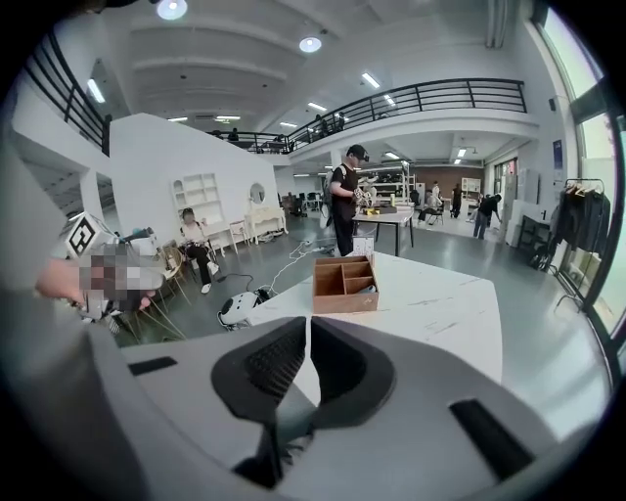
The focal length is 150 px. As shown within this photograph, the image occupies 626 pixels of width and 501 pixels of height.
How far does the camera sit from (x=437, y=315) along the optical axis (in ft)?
1.131

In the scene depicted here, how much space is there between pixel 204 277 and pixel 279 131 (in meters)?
8.713

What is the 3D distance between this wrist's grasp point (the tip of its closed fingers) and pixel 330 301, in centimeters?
34.2

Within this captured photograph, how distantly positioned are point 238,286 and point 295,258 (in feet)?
3.489

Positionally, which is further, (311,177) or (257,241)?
(311,177)

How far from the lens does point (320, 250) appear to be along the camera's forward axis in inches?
109.52

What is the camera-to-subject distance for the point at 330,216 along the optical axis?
82.83 inches

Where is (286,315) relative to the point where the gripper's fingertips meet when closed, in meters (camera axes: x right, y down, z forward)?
(-0.073, 0.170, 0.344)

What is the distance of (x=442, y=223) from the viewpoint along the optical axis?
3.839m

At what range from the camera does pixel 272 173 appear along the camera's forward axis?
4.085 m

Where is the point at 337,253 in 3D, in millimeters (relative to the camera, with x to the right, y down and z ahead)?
(483, 129, 2613)

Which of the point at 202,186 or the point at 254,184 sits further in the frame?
the point at 254,184

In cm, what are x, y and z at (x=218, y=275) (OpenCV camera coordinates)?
(-161.2, 50.3, 232.5)

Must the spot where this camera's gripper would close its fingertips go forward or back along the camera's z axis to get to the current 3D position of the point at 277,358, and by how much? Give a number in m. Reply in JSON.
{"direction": "back", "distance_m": 0.034}

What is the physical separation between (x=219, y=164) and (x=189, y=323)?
3.396 m

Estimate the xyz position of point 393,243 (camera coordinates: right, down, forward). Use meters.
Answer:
(1.691, -0.072, 2.795)

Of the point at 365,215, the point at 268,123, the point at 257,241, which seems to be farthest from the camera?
the point at 268,123

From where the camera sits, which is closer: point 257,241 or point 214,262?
point 214,262

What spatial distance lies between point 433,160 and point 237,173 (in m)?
6.765

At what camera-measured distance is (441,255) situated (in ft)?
6.911

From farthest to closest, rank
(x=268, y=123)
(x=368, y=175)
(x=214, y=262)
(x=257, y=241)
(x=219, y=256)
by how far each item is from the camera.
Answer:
(x=268, y=123)
(x=368, y=175)
(x=257, y=241)
(x=219, y=256)
(x=214, y=262)

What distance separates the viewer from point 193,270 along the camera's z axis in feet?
7.702

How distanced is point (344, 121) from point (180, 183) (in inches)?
202.70

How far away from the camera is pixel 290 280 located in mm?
1981

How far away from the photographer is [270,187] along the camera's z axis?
4.113 m

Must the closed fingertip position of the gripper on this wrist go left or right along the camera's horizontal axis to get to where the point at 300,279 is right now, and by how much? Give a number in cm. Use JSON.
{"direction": "left", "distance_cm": 13.0}

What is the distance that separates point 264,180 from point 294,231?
5.661 feet
